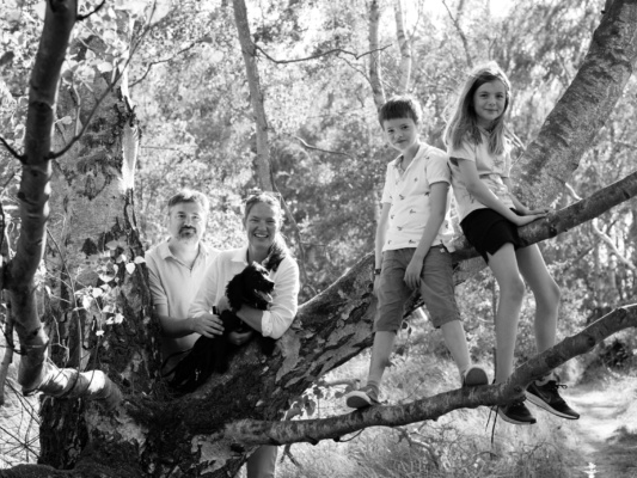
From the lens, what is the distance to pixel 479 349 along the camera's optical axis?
45.1ft

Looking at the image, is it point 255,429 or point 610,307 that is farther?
point 610,307

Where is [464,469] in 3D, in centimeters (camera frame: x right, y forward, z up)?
(129, 761, -203)

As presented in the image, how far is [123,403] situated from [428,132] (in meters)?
13.7

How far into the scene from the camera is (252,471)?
4844mm

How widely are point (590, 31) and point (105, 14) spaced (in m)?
17.1

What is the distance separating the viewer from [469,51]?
65.8ft

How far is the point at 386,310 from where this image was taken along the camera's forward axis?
12.7 ft

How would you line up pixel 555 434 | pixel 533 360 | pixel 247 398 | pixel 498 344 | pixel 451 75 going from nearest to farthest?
pixel 533 360 < pixel 498 344 < pixel 247 398 < pixel 555 434 < pixel 451 75

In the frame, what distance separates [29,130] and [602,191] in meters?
2.12

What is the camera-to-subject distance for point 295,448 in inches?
326

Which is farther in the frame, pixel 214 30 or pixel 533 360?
pixel 214 30

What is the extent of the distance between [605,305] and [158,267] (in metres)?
18.2

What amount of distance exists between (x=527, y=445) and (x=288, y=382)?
5084 millimetres

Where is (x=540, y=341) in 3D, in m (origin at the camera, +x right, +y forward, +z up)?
(1.01, 3.91, -0.46)

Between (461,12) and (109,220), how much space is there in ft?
56.1

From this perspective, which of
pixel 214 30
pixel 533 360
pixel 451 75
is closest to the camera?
pixel 533 360

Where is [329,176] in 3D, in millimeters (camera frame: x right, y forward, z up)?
(276, 22108, 1605)

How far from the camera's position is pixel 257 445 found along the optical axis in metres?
4.24

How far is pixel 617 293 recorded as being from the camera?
72.2ft

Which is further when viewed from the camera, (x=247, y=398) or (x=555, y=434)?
(x=555, y=434)

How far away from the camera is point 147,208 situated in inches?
557

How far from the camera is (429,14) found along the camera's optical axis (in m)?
22.4
